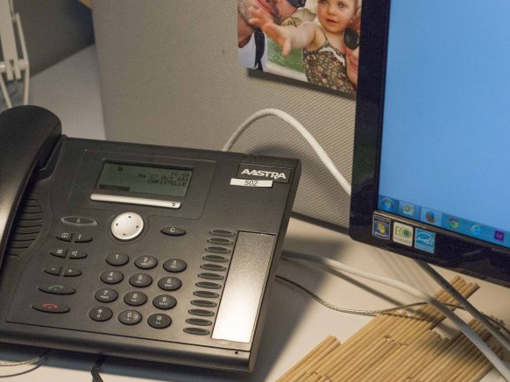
Which is nearest the camera out of the point at x=420, y=87 and the phone lcd display @ x=145, y=180? Answer in JSON.
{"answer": "point at x=420, y=87"}
What's the camera's distance to the point at x=227, y=377 in cm? A rough figure will do. Answer in JSON.
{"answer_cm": 97}
Using depth, how far is the phone lcd display @ x=145, y=180 from the point at x=420, y=87 in cm? A rough figure will do. Answer in JSON.
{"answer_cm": 25}
So how far away from us is the point at x=414, y=34 in this picture in cm? A rough figure will do. Answer in JSON.
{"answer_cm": 87}
I'd like the distance from the camera to the point at x=10, y=231. In cm, please. A rough figure will do. Answer in JSON.
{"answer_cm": 100}
I want to know how far the point at x=414, y=34 is from the point at x=10, y=231. In cm, please. A rough figure will do. Answer in JSON.
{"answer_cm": 33}
